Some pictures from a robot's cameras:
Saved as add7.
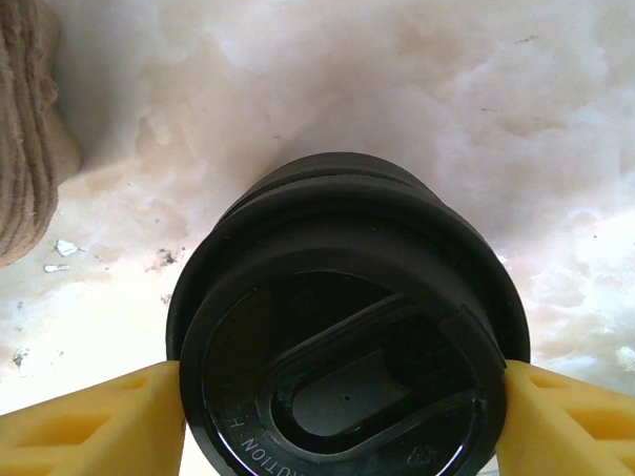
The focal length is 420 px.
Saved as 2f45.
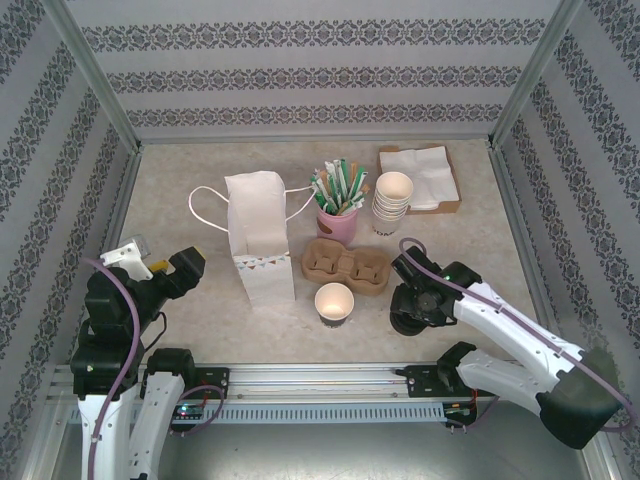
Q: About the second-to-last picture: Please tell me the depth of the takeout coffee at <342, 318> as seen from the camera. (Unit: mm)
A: It's 83 millimetres away.
